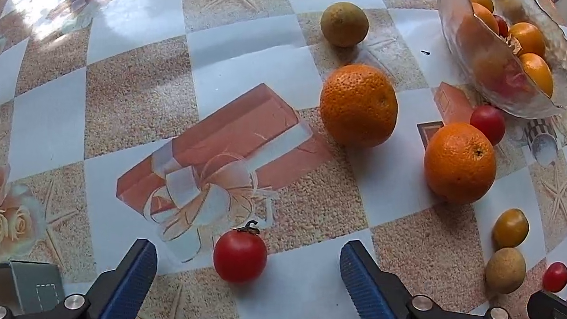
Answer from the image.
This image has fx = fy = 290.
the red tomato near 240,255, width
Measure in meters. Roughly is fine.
0.02 m.
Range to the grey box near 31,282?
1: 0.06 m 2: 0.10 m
2
